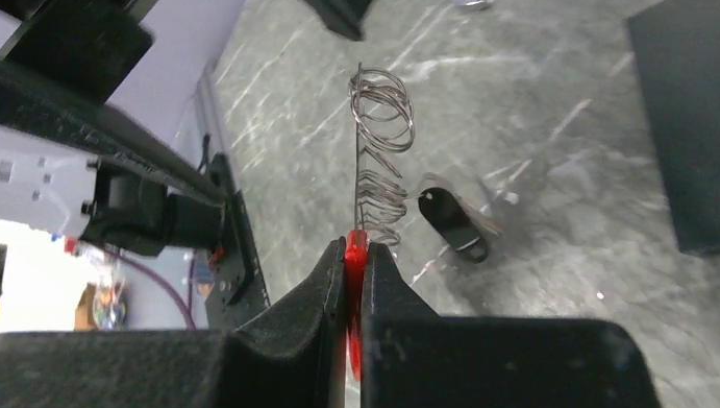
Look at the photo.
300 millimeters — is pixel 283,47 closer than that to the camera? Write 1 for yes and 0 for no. 0
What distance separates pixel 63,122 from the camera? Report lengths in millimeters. Close to 161 millimeters.
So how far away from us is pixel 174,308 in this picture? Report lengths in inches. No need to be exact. I'd say 25 inches.
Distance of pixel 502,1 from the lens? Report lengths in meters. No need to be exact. Looks like 0.27 meters.
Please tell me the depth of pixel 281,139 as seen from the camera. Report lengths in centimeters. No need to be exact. Looks like 47 centimeters.
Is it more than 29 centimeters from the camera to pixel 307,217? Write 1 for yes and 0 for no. 1
